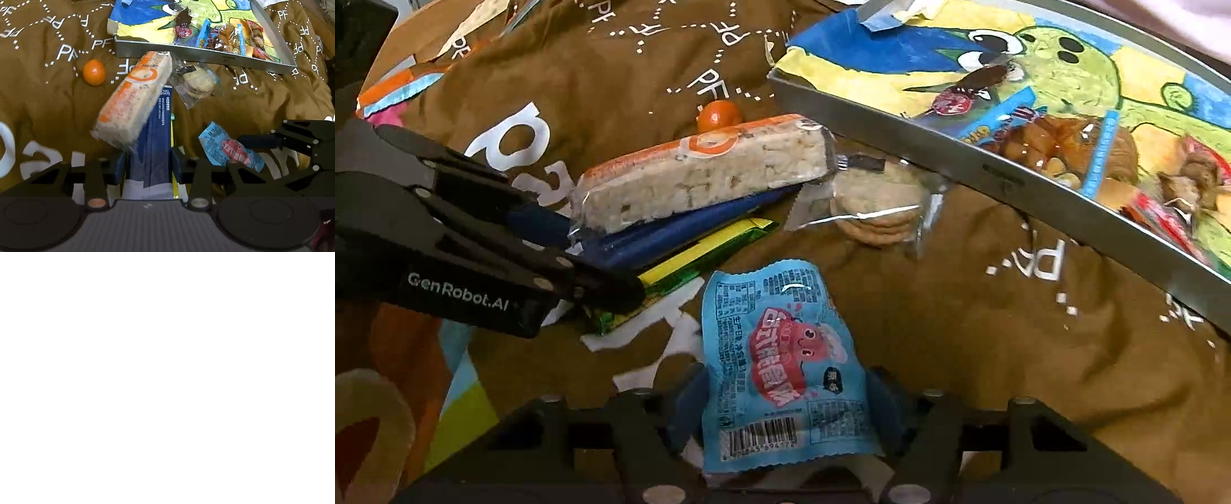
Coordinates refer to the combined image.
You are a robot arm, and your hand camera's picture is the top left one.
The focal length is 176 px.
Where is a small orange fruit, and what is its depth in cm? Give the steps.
Position in the image: (94, 72)
Edges: (82, 76), (105, 69)
Size in the image = √((105 - 82)² + (76 - 69)²) = 24 px
Physical size ≈ 3.0 cm
Distance = focal length × physical size / size in the image = 176 × 3.0 / 24 = 22.0 cm
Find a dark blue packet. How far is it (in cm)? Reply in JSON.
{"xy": [155, 134], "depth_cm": 15.4}
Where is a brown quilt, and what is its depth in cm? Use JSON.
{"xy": [24, 77], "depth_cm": 16.6}
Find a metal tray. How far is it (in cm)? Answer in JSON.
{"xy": [206, 57], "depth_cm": 24.6}
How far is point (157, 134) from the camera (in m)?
0.15
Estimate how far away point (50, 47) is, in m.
0.20
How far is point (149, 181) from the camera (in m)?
0.13
